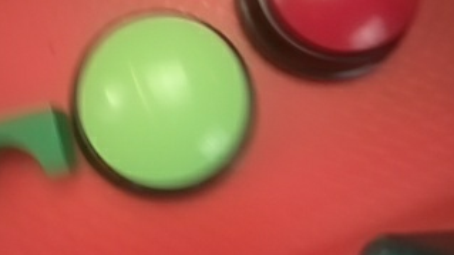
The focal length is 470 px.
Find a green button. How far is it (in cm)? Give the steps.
Position in the image: (162, 87)
Edge pixels: (163, 14), (163, 190)
Apparent size = 190 − 14 = 176 px
Physical size ≈ 7.5 cm
Distance from the camera = focal length × physical size / apparent size = 470 × 7.5 / 176 = 20.0 cm
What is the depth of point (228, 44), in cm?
20.3
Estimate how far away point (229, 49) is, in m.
0.202
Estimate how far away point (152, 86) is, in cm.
19.8
